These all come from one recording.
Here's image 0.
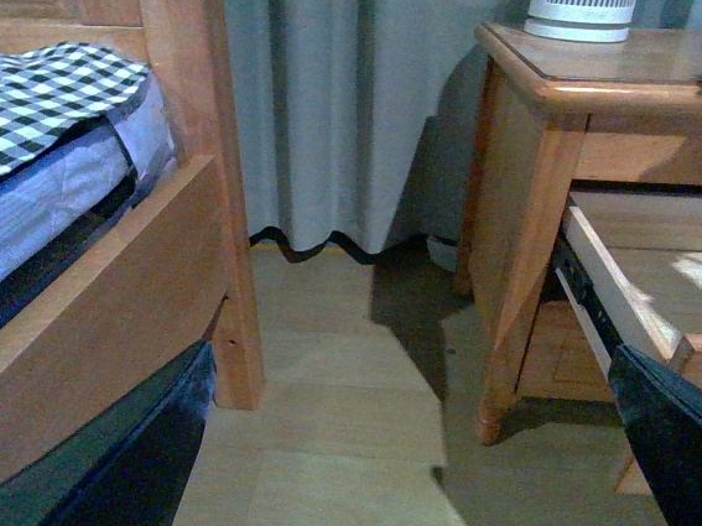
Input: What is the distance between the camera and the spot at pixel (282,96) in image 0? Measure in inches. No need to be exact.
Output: 35 inches
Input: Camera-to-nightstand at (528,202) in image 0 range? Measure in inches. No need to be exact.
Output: 18 inches
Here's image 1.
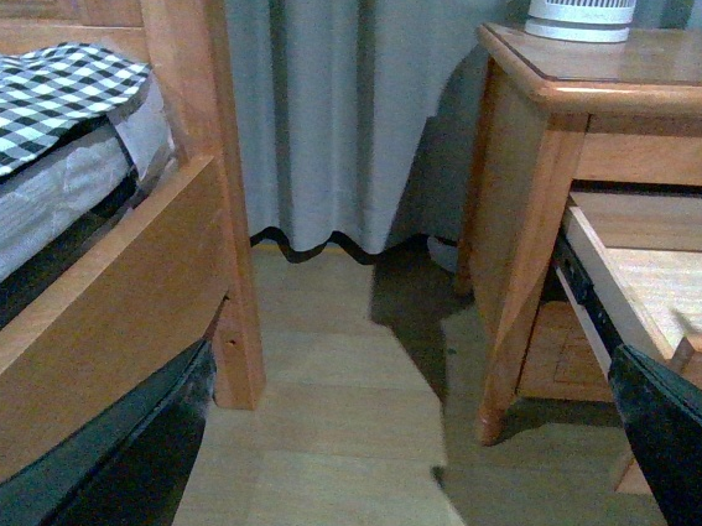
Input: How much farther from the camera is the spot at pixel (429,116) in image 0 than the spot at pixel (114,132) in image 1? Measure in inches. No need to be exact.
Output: 20 inches
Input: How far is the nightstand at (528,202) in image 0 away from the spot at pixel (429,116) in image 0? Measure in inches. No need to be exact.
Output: 19 inches
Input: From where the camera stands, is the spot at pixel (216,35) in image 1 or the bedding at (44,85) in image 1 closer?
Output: the bedding at (44,85) in image 1
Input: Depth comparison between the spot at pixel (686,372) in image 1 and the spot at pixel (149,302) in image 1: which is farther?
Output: the spot at pixel (149,302) in image 1
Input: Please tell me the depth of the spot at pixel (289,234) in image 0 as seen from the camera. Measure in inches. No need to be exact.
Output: 41 inches
